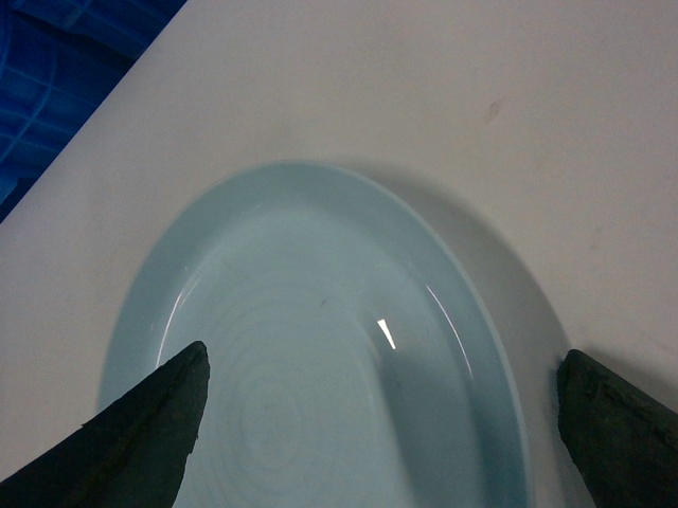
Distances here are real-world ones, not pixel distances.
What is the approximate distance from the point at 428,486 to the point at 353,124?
0.391 ft

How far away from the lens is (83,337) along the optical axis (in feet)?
0.806

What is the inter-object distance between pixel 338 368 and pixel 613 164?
96 millimetres

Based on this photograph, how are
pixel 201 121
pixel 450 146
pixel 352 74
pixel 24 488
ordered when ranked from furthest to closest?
pixel 201 121 → pixel 352 74 → pixel 450 146 → pixel 24 488

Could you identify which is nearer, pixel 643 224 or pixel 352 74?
pixel 643 224

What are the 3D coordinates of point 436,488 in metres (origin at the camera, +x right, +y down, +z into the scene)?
(0.024, 0.060, 0.112)

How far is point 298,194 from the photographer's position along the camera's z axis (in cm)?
15.7

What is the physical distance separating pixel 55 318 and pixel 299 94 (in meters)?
0.222

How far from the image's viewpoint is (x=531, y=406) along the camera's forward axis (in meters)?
0.104

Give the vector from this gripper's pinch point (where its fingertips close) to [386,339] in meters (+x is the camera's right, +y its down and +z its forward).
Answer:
(0.003, 0.000, 0.028)

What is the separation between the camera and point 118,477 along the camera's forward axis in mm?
66

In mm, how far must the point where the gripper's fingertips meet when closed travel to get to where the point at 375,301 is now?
34

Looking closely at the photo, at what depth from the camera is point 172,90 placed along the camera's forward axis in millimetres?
235

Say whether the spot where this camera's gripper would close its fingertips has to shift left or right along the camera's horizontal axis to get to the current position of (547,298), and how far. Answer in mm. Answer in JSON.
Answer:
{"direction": "right", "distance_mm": 42}

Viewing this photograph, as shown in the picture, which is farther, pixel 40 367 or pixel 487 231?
pixel 40 367

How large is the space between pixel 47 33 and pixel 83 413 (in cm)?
25.6

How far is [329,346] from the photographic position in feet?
0.461

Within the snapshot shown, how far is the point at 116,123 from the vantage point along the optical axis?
26.9cm

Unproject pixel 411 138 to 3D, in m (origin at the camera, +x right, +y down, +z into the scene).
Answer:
(0.021, -0.041, 0.139)

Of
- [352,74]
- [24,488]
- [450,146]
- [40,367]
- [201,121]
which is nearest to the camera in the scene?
[24,488]

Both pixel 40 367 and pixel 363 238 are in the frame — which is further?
pixel 40 367

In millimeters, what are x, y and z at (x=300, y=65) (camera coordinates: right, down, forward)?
(-19, -83, 177)

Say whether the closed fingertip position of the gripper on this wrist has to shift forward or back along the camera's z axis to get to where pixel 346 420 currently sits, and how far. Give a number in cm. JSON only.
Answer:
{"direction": "forward", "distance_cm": 3.1}

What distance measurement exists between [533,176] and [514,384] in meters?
0.056

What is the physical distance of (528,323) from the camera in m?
0.108

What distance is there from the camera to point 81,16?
28.4 centimetres

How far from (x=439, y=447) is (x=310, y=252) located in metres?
0.076
